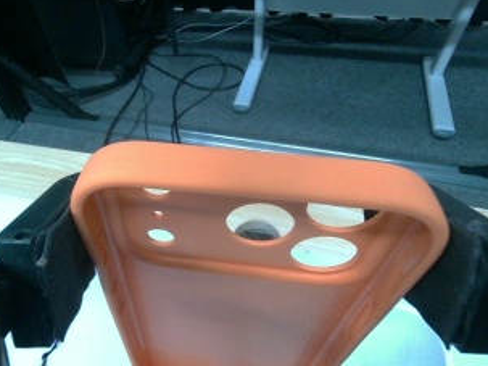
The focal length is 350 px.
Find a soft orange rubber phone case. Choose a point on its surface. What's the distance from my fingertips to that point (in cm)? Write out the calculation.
Where the fingertips would meet: pixel (230, 192), depth ≈ 11.2 cm
Soft orange rubber phone case: pixel (223, 297), depth ≈ 10.1 cm
Forward = object depth − fingertip depth = 10.1 − 11.2 = -1.1 cm
Right of the fingertips ≈ -0.3 cm
Down from the fingertips ≈ 3.0 cm
Total distance = √(forward² + right² + down²) = √((-1.1)² + (-0.3)² + 3.0²) = 3.2 cm
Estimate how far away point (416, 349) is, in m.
0.258
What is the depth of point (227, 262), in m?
0.092
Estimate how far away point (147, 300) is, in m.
0.112
